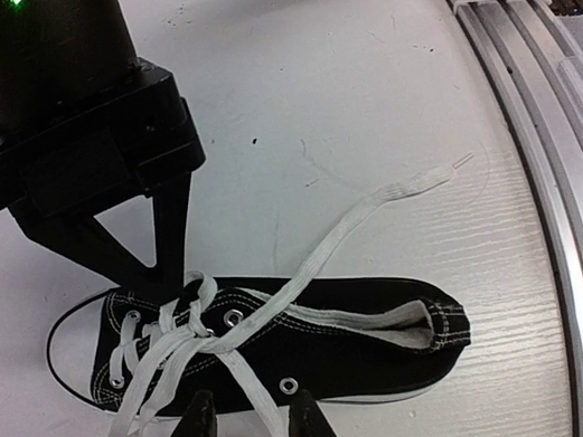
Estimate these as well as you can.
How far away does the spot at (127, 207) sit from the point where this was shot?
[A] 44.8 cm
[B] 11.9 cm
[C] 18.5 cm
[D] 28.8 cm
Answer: D
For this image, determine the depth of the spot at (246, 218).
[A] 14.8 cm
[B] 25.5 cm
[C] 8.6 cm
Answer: B
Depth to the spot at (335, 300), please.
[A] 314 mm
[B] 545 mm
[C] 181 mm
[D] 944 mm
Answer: C
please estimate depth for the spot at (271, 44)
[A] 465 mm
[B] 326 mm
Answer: B
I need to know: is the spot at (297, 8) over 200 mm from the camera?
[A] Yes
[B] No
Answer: A
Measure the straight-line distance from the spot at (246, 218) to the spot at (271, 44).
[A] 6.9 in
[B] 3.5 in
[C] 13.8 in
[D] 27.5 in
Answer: A
